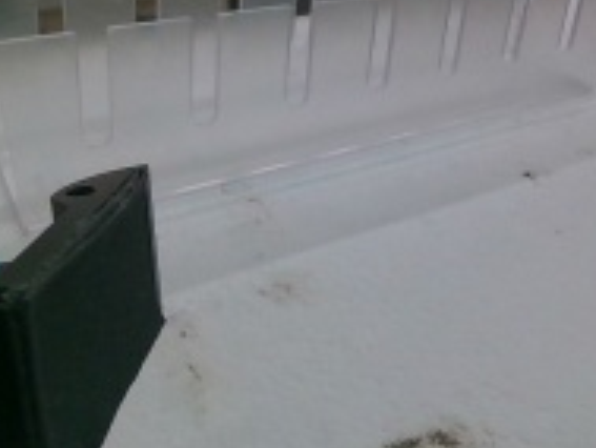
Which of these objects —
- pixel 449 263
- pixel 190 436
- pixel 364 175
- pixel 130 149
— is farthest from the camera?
pixel 364 175

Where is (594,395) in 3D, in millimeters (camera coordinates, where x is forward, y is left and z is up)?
(179, -78, -45)

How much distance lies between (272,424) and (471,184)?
0.144 metres

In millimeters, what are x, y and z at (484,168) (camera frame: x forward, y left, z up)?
(288, -80, 24)

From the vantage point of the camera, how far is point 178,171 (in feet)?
0.878

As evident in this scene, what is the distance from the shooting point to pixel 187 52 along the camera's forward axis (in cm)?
24.1

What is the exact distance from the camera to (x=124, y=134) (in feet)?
0.816

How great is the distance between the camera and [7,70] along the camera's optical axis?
0.721 ft

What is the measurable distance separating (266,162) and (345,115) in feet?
0.132

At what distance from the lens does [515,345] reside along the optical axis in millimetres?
195

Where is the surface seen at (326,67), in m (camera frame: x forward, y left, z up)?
(0.275, -0.012, 0.063)

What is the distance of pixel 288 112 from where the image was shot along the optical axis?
0.277 meters

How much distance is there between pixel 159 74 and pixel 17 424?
7.40 inches

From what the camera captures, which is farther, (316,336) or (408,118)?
(408,118)

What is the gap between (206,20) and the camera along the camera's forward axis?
24.0 centimetres

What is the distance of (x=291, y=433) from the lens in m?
0.170

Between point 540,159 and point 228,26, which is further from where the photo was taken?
point 540,159

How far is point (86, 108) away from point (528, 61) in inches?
8.23

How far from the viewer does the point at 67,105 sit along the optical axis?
23.3 cm

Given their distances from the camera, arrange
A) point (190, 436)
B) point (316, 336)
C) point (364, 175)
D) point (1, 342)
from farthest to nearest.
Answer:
point (364, 175) > point (316, 336) > point (190, 436) > point (1, 342)

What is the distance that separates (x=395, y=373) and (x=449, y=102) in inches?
6.68

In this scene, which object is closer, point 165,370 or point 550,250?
point 165,370

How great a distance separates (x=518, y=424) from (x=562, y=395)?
0.056ft
